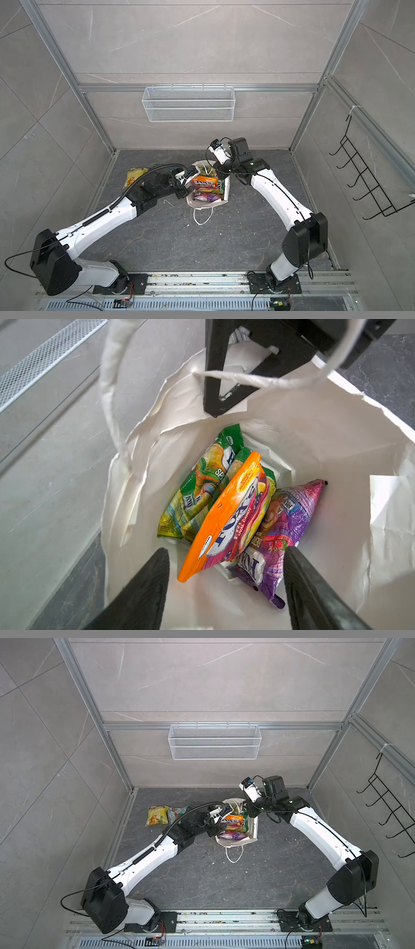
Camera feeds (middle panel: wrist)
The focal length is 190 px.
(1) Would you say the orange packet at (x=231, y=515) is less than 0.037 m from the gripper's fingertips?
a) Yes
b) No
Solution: b)
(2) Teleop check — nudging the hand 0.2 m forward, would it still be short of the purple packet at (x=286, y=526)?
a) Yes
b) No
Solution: b)
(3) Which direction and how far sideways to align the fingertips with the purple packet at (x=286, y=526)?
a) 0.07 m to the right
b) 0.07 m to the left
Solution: a)
